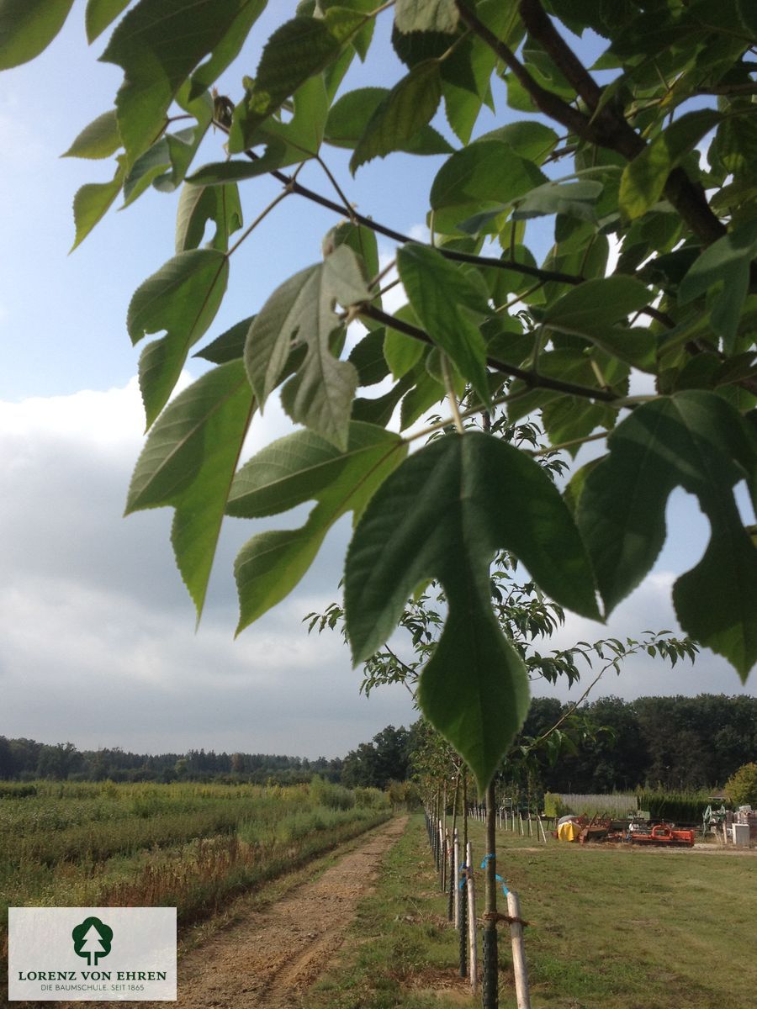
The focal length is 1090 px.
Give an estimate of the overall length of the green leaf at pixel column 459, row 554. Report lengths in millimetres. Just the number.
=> 176
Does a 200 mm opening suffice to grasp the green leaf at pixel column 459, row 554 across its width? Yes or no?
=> Yes.
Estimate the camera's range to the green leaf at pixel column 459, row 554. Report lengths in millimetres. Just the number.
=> 551
